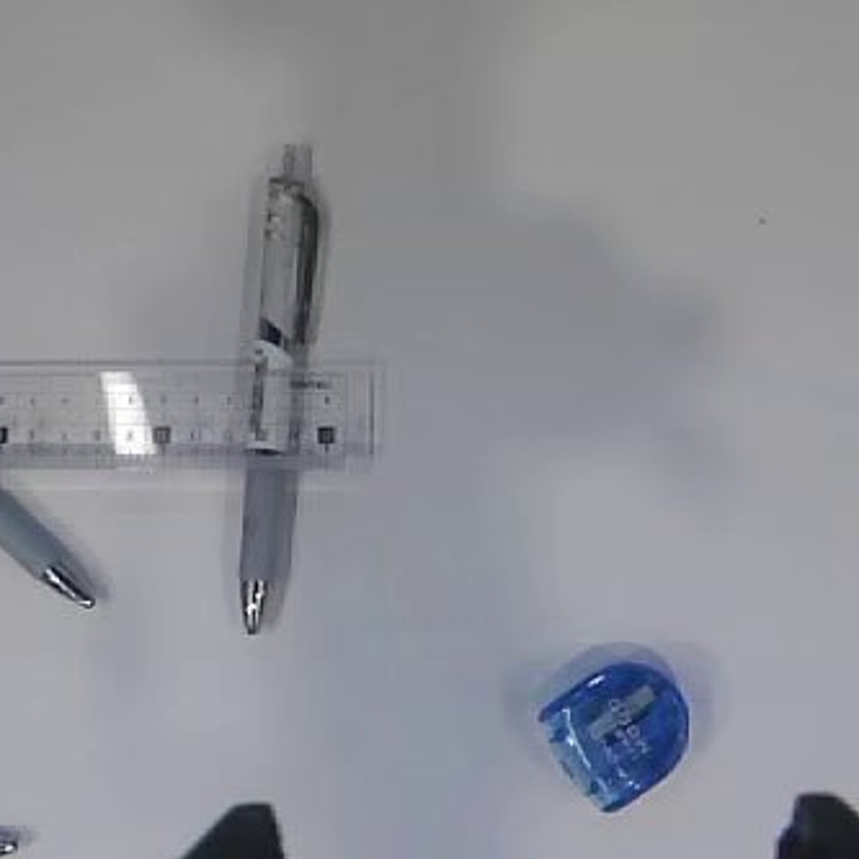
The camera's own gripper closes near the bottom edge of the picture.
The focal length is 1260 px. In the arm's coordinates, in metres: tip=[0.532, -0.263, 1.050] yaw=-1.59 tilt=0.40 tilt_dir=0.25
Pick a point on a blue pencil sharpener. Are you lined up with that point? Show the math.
Blue pencil sharpener: at (617, 733)
Where the gripper would land: (600, 614)
Gap right in the image ≈ 0.005 m
Gap up in the image ≈ -0.033 m
Image right, in the arm's axes = (cos(yaw), sin(yaw)) = (cos(-1.59), sin(-1.59)) = (-0.019, -1.000)
Image up, in the arm's axes = (-sin(yaw), cos(yaw)) = (1.000, -0.019)
Move = gap right * image right + gap up * image up = 0.005 * (-0.019, -1.000) + (-0.033) * (1.000, -0.019) = (-0.033, -0.004) m
Target = tip + move = (0.532, -0.263) + (-0.033, -0.004) = (0.499, -0.267) m
Length of the move = sqrt((-0.033)^2 + (-0.004)^2) = 0.033 m
Lined up (within 0.02 m)? 0.033 >= 0.02, so no
